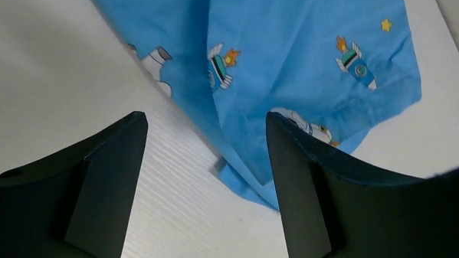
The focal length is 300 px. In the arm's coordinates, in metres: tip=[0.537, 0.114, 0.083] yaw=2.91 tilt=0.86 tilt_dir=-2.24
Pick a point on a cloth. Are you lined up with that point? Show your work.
Cloth: pixel (257, 5)
Spot straight below the gripper: (174, 101)
Gap right in the image ≈ 0.052 m
Gap up in the image ≈ 0.060 m
Image right, in the arm's axes = (cos(yaw), sin(yaw)) = (cos(2.91), sin(2.91)) = (-0.973, 0.230)
Image up, in the arm's axes = (-sin(yaw), cos(yaw)) = (-0.230, -0.973)
Move = gap right * image right + gap up * image up = 0.052 * (-0.973, 0.230) + 0.060 * (-0.230, -0.973) = (-0.064, -0.046) m
New position = tip + move = (0.537, 0.114) + (-0.064, -0.046) = (0.473, 0.068) m
Distance to move = sqrt((-0.064)^2 + (-0.046)^2) = 0.079 m
Lined up (within 0.02 m)? 0.079 >= 0.02, so no
